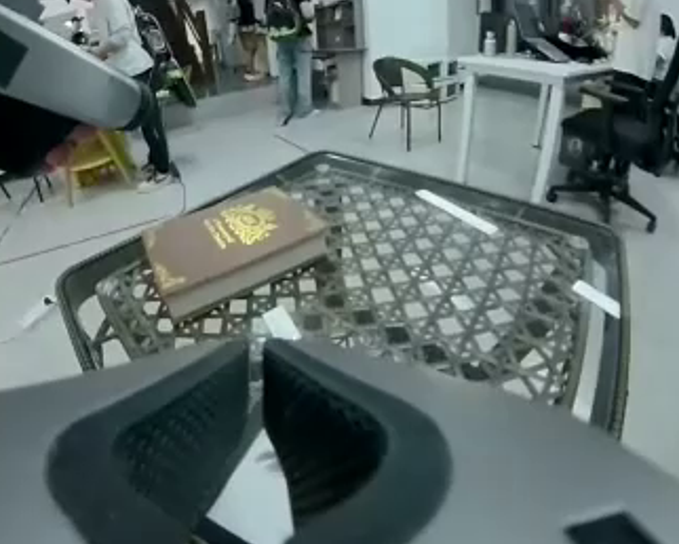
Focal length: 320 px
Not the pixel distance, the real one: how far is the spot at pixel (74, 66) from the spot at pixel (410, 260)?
42.3 centimetres or so.
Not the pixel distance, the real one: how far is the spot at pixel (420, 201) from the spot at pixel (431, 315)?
25.3 centimetres or so.
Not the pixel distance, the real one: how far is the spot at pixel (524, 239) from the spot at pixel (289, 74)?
325.4 centimetres or so.
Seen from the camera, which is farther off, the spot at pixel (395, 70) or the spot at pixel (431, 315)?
The spot at pixel (395, 70) is further away.
